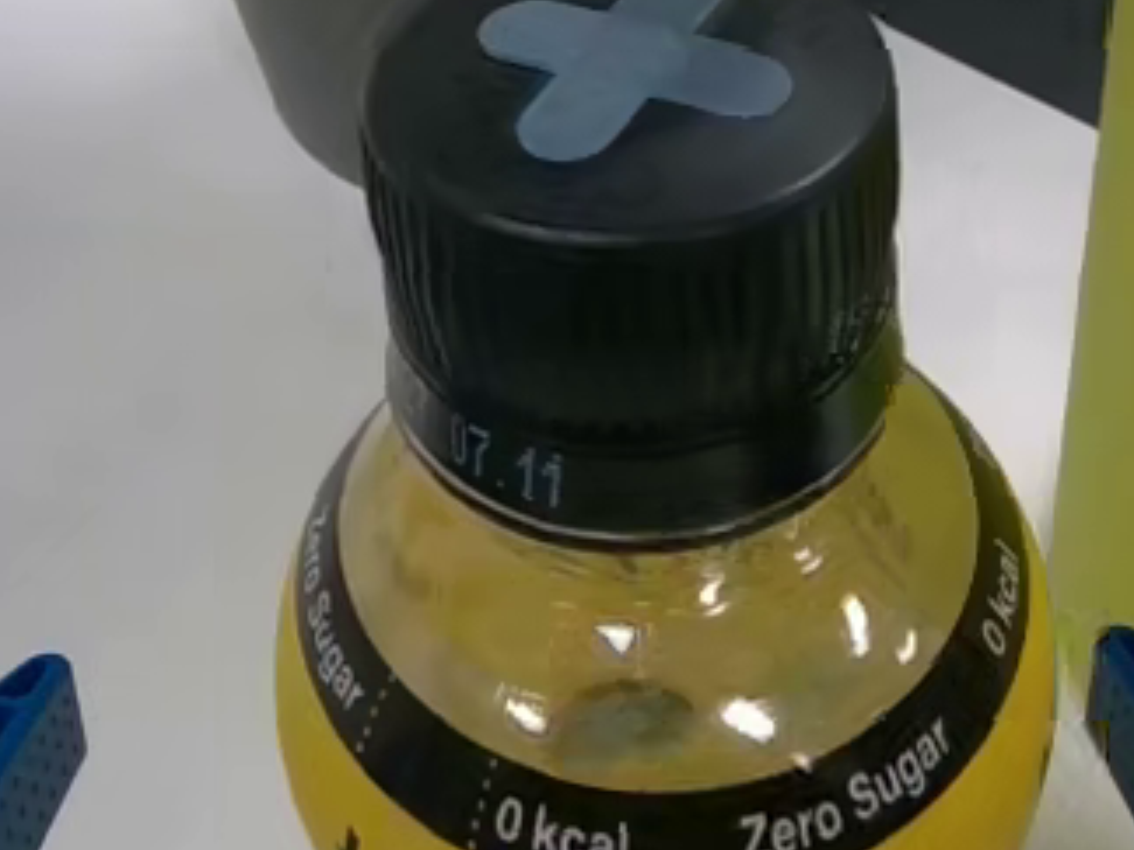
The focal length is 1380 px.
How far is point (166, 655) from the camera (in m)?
0.29
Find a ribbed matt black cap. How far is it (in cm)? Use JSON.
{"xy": [607, 239], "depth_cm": 6.7}
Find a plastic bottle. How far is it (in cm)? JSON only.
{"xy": [673, 729], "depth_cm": 8.6}
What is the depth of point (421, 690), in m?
0.09
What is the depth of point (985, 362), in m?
0.34
